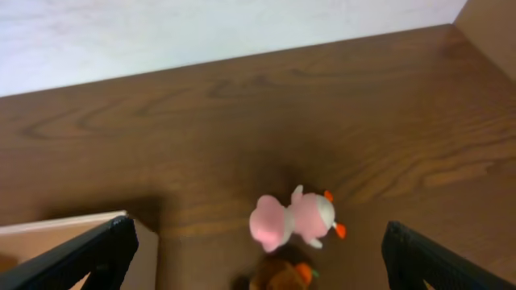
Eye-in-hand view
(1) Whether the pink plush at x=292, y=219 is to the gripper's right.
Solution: yes
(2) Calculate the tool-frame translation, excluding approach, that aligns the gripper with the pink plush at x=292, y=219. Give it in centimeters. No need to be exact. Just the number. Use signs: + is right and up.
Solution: [4, -15]
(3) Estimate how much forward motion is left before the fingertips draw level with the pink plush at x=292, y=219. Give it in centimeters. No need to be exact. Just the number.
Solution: 18
